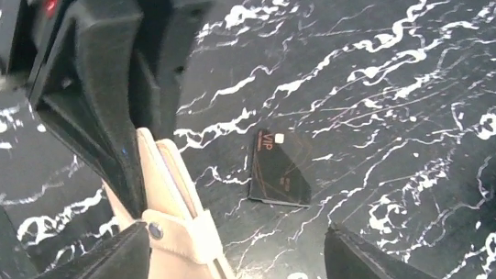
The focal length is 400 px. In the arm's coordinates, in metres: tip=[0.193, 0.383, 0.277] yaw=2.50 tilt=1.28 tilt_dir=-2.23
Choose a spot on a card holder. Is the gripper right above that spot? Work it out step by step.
Card holder: pixel (183, 257)
Going straight down, the gripper lands at: (227, 260)
Offset right in the image ≈ -0.022 m
Offset up in the image ≈ 0.003 m
Image right, in the arm's axes = (cos(yaw), sin(yaw)) = (cos(2.50), sin(2.50)) = (-0.801, 0.598)
Image up, in the arm's axes = (-sin(yaw), cos(yaw)) = (-0.598, -0.801)
Move = offset right × image right + offset up × image up = -0.022 × (-0.801, 0.598) + 0.003 × (-0.598, -0.801) = (0.016, -0.016) m
Target = tip + move = (0.193, 0.383) + (0.016, -0.016) = (0.209, 0.367) m
Distance to move = √(0.016² + (-0.016)²) = 0.023 m
Lined up (within 0.02 m)? 0.023 ≥ 0.02, so no
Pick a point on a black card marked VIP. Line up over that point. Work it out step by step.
Black card marked VIP: pixel (280, 169)
Going straight down, the gripper lands at: (227, 260)
Offset right in the image ≈ 0.068 m
Offset up in the image ≈ 0.142 m
Image right, in the arm's axes = (cos(yaw), sin(yaw)) = (cos(2.50), sin(2.50)) = (-0.801, 0.598)
Image up, in the arm's axes = (-sin(yaw), cos(yaw)) = (-0.598, -0.801)
Move = offset right × image right + offset up × image up = 0.068 × (-0.801, 0.598) + 0.142 × (-0.598, -0.801) = (-0.139, -0.073) m
Target = tip + move = (0.193, 0.383) + (-0.139, -0.073) = (0.054, 0.310) m
Distance to move = √((-0.139)² + (-0.073)²) = 0.157 m
Lined up before moving (within 0.02 m)? 0.157 ≥ 0.02, so no
